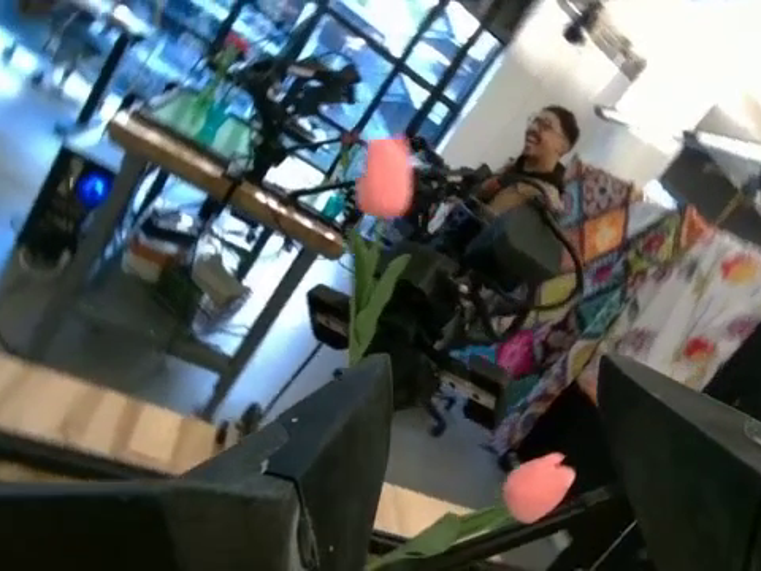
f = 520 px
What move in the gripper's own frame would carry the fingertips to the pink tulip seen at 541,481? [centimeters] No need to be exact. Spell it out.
Five centimetres right, then seventeen centimetres down, then seventeen centimetres forward

